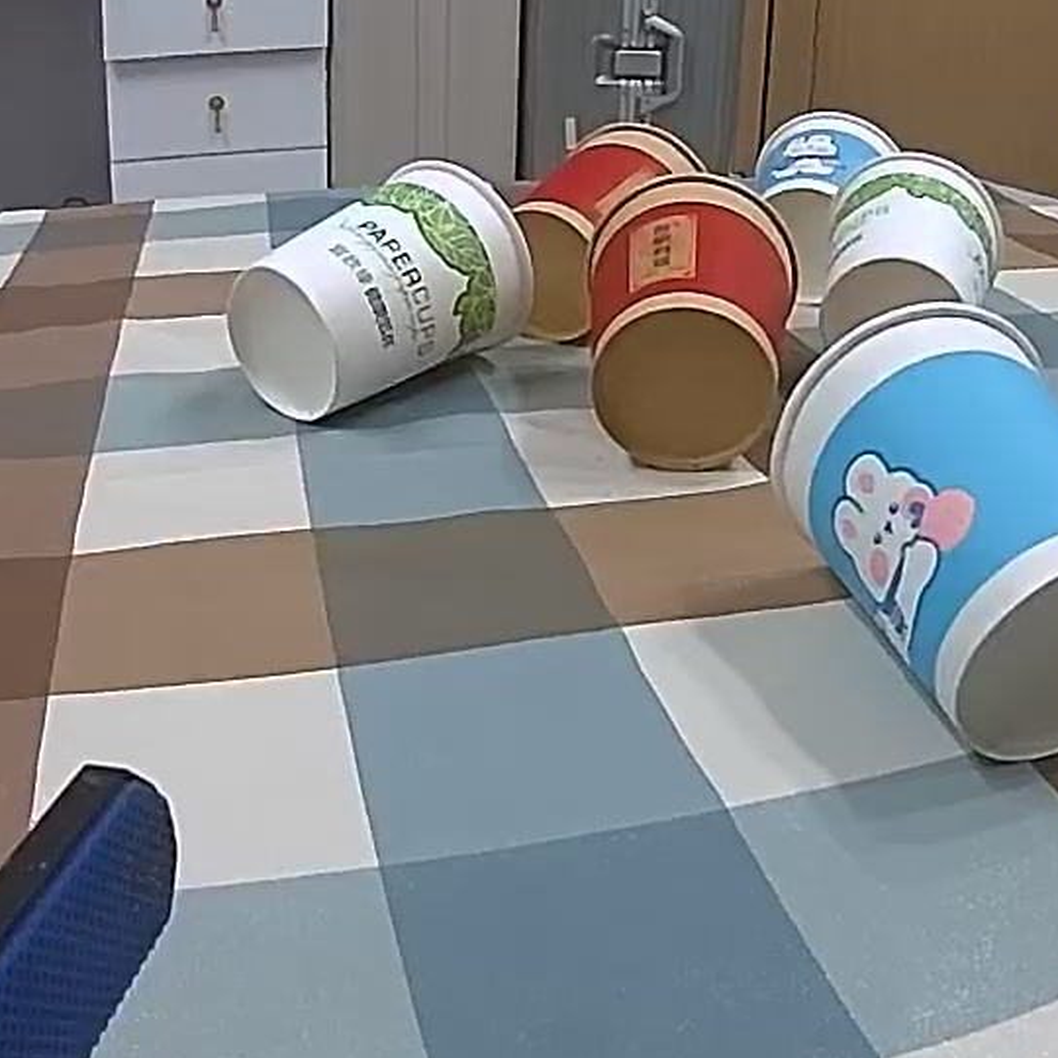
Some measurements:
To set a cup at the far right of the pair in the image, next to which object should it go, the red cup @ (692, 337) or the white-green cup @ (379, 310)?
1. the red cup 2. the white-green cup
1.
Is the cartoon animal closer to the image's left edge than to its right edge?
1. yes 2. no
2.
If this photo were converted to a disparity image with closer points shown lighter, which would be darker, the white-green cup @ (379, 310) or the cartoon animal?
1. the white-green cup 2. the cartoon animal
1.
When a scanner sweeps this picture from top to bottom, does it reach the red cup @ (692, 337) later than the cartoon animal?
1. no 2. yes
1.
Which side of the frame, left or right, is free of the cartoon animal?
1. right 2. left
2.
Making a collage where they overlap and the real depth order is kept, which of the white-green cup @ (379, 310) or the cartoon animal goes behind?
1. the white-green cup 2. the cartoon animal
1.
